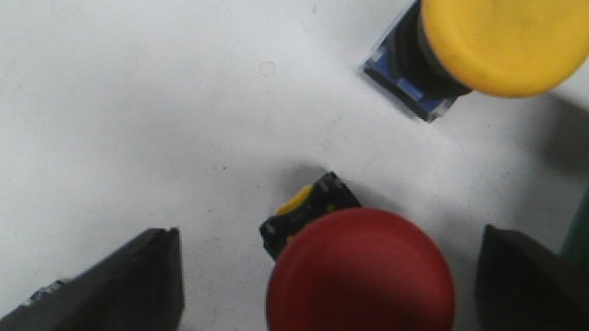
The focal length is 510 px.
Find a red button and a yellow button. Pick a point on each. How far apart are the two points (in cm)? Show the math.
Red button: at (359, 295), depth ≈ 10.1 cm
Yellow button: at (511, 7), depth ≈ 10.6 cm
Gap in the image plane ≈ 6.6 cm
Depth gap = 10.6 - 10.1 = 0.5 cm
Straight-line distance = √(gap in the image plane² + depth gap²) = √(6.6² + 0.5²) = 6.6 cm
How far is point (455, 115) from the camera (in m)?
0.181
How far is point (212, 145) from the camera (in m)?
0.172
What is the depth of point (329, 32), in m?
0.176
